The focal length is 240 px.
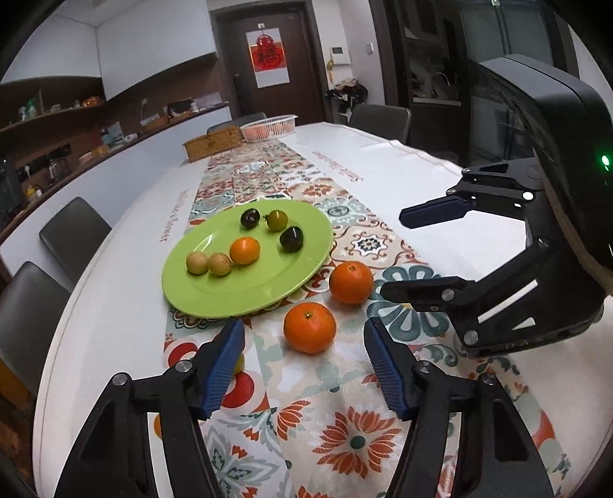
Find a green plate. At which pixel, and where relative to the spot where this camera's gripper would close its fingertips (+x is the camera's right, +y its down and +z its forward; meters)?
[214, 290], offset (-0.098, -0.001, 0.115)

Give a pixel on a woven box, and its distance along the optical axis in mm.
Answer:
(212, 146), 905 mm

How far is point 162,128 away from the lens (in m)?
1.49

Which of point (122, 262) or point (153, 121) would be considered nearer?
point (122, 262)

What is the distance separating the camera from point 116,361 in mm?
189

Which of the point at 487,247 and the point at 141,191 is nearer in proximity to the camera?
the point at 487,247

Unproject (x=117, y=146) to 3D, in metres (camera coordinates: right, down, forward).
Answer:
(-1.691, -1.036, 1.443)

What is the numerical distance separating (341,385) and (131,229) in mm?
582

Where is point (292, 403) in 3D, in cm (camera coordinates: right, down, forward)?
(-0.9, 10.5, 15.0)

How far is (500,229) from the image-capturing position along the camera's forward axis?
0.834 ft

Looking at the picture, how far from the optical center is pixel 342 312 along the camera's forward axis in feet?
0.68

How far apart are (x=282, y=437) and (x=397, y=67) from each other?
2235mm

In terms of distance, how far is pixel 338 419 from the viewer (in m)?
0.14

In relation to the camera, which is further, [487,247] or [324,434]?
[487,247]

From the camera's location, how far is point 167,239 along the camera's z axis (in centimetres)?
38.0

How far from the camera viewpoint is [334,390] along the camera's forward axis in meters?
0.15

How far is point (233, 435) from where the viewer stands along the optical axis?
13.3 cm

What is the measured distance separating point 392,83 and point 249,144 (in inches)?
57.03

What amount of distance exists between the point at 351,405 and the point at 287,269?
0.488ft
